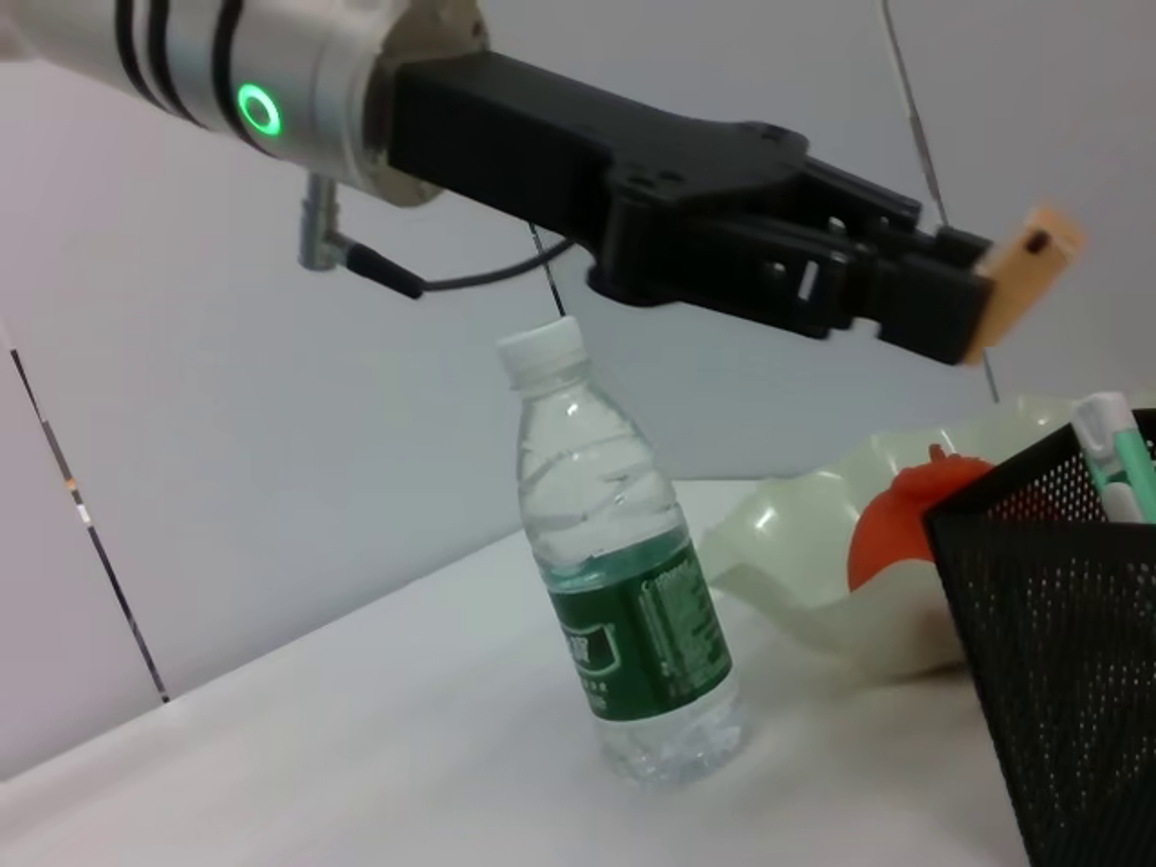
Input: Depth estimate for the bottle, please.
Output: Around 0.407 m.
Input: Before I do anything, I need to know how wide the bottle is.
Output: Around 0.059 m.
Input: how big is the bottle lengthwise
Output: Around 0.183 m.
